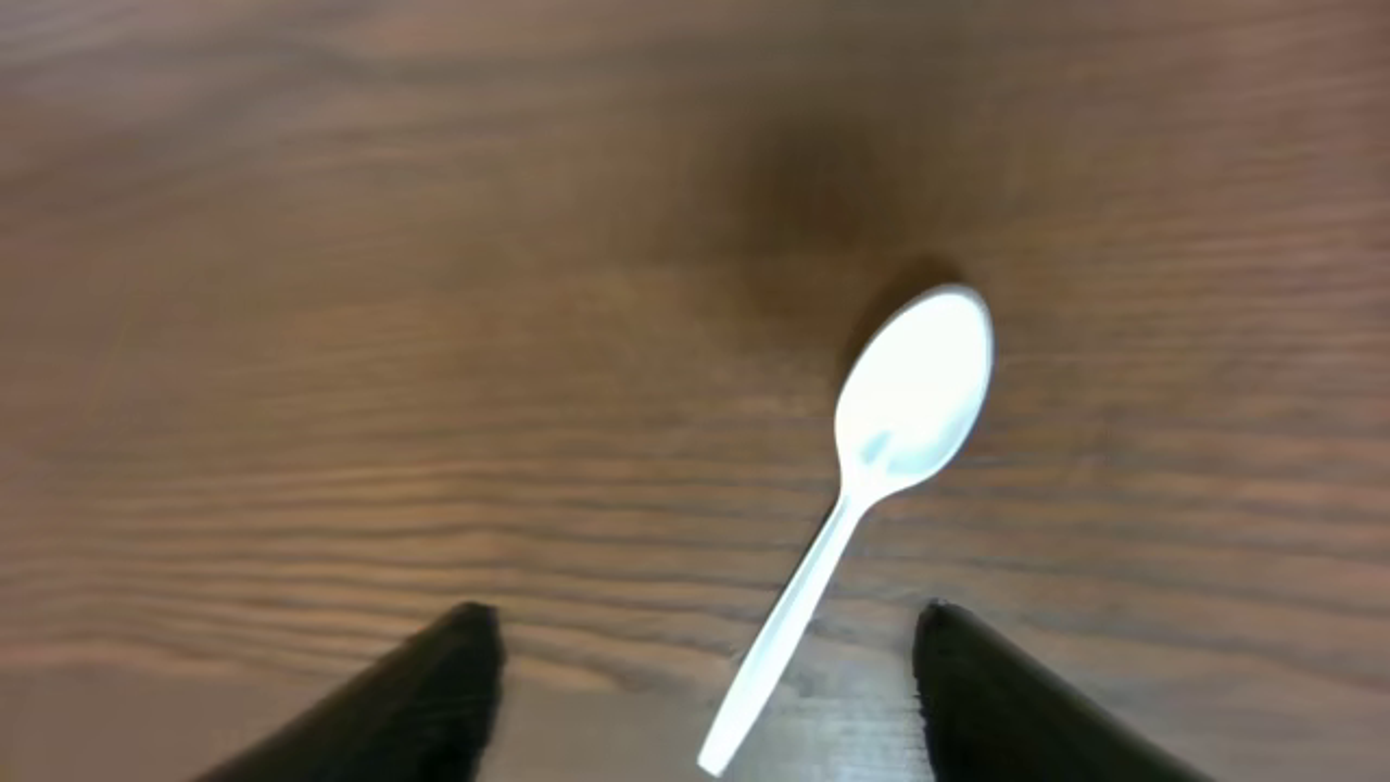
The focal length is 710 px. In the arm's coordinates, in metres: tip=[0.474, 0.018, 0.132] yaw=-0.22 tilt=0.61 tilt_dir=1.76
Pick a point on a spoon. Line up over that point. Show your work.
Spoon: pixel (919, 376)
Spot straight below the gripper: (808, 538)
Gap right in the image ≈ 0.034 m
Gap up in the image ≈ 0.050 m
Image right, in the arm's axes = (cos(yaw), sin(yaw)) = (cos(-0.22), sin(-0.22)) = (0.976, -0.218)
Image up, in the arm's axes = (-sin(yaw), cos(yaw)) = (0.218, 0.976)
Move = gap right × image right + gap up × image up = 0.034 × (0.976, -0.218) + 0.050 × (0.218, 0.976) = (0.044, 0.041) m
New position = tip + move = (0.474, 0.018) + (0.044, 0.041) = (0.518, 0.059) m
Distance to move = √(0.044² + 0.041²) = 0.060 m
Lined up already (within 0.02 m)? 0.060 ≥ 0.02, so no
